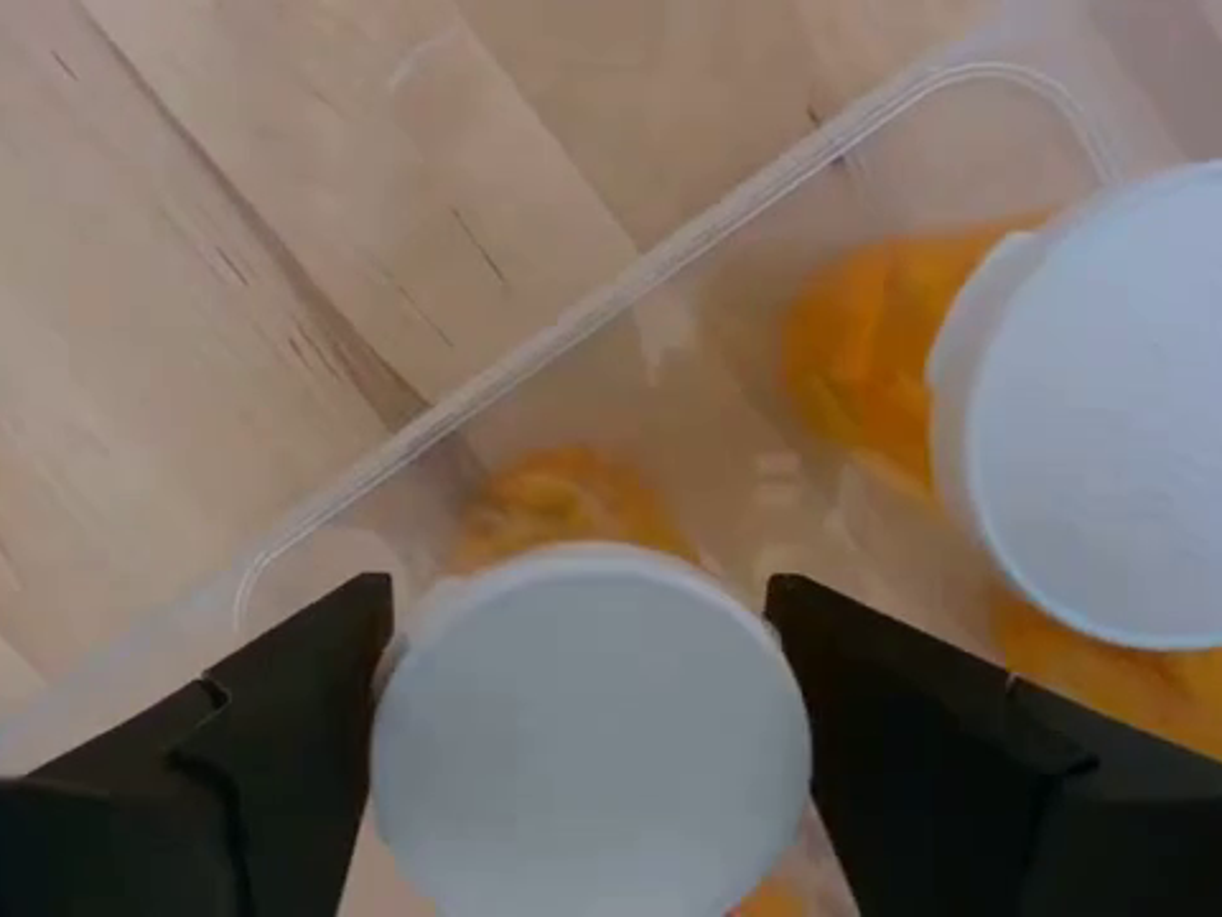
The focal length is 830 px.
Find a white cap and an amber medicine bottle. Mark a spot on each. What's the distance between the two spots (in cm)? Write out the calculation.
White cap: at (1167, 383), depth ≈ 7.4 cm
Amber medicine bottle: at (594, 767), depth ≈ 8.7 cm
Gap in the image plane ≈ 6.4 cm
Depth gap = 8.7 - 7.4 = 1.3 cm
Straight-line distance = √(gap in the image plane² + depth gap²) = √(6.4² + 1.3²) = 6.5 cm
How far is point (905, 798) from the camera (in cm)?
7.6
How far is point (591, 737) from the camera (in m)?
0.086
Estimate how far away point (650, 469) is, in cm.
14.8
